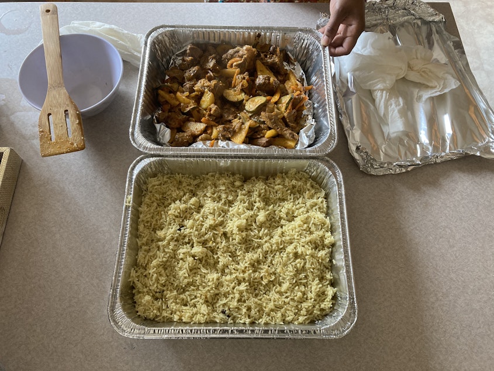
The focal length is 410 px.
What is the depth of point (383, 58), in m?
0.728
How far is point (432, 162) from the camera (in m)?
0.685
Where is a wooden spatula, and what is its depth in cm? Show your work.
Position in the image: (57, 95)
Endpoints: (48, 3), (63, 153)
Size in the image = sqrt((63 - 48)^2 + (153 - 3)^2) = 151 px
Real size: about 22.7 cm
Distance = focal length * real size / size in the image = 410 * 22.7 / 151 = 61.6 cm
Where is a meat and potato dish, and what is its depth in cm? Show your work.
Position in the image: (232, 96)
Endpoints: (157, 95), (308, 99)
Size in the image = sqrt((308 - 157)^2 + (99 - 95)^2) = 151 px
Real size: about 25.8 cm
Distance = focal length * real size / size in the image = 410 * 25.8 / 151 = 70.1 cm
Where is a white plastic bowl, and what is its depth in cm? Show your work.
Position in the image: (79, 73)
Endpoints: (18, 79), (122, 68)
Size in the image = sqrt((122 - 18)^2 + (79 - 68)^2) = 105 px
Real size: about 18.1 cm
Distance = focal length * real size / size in the image = 410 * 18.1 / 105 = 70.7 cm
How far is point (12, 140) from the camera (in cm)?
68.9
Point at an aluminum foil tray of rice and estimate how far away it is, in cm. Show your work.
Position in the image: (232, 250)
Endpoints: (117, 252), (348, 248)
Size in the image = sqrt((348 - 117)^2 + (252 - 248)^2) = 231 px
Real size: about 32.8 cm
Distance = focal length * real size / size in the image = 410 * 32.8 / 231 = 58.2 cm
